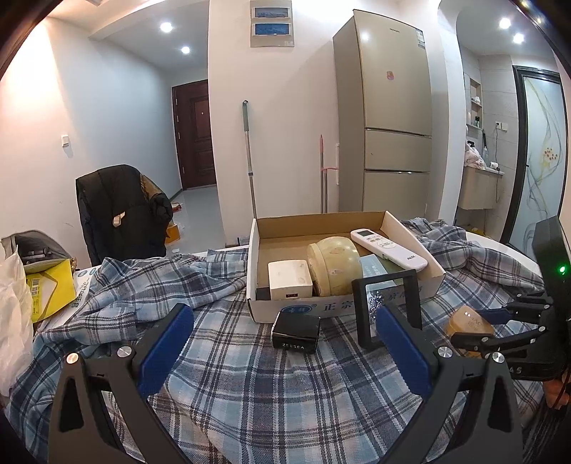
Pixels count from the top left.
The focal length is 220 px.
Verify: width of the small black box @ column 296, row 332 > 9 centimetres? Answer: Nope
